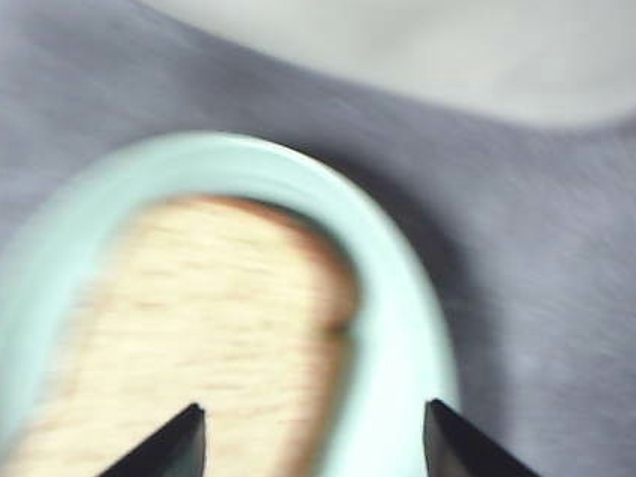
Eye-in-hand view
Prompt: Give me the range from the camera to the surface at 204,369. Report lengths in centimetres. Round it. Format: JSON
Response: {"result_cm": 23}

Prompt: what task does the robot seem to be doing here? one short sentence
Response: it seems to be reaching for a slice of bread on a plate.

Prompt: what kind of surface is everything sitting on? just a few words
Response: a mottled grey surface

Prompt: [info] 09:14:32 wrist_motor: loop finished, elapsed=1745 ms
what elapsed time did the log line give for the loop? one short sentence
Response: the log gave an elapsed time of 1745 ms.

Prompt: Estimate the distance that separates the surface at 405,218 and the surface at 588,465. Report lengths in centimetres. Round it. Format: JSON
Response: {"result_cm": 10}

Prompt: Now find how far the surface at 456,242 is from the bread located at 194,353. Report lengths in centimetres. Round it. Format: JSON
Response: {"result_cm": 10}

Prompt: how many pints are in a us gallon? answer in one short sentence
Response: there are 8 pints in a us gallon.

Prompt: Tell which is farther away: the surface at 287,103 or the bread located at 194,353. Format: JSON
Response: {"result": "surface at 287,103"}

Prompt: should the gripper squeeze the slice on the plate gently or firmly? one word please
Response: gently

